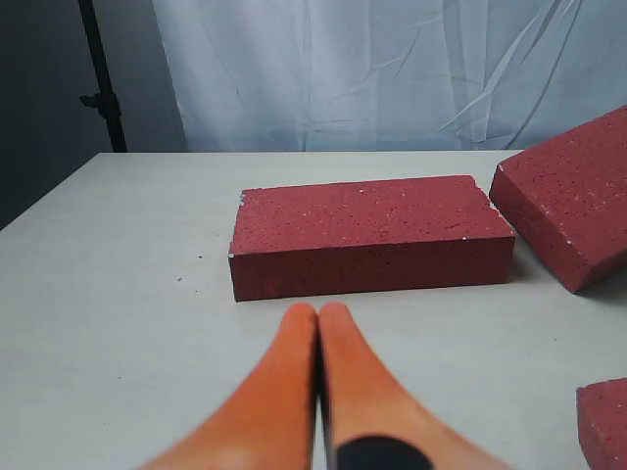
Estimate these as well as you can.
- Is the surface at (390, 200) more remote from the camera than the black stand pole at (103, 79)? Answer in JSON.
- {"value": false}
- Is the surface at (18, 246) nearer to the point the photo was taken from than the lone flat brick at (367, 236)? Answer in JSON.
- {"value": false}
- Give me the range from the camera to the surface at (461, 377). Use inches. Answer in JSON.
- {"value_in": 13.3}
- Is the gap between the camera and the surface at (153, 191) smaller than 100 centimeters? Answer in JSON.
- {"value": true}
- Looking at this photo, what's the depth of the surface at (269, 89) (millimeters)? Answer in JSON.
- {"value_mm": 703}
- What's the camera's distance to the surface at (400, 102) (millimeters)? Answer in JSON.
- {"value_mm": 689}
